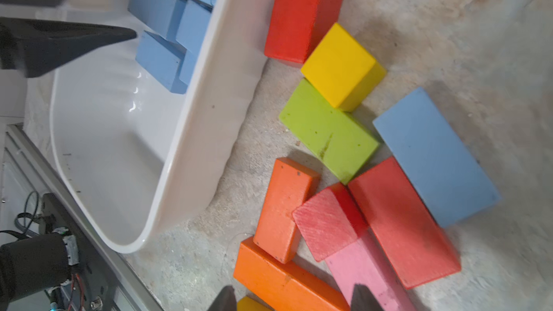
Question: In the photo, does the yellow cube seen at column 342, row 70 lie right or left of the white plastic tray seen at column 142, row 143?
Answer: right

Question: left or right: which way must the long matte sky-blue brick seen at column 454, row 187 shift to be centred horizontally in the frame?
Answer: left

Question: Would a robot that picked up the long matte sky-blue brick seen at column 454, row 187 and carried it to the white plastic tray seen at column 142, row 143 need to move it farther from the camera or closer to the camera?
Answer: farther

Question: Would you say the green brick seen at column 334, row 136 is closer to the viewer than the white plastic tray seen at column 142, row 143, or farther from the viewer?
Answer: closer

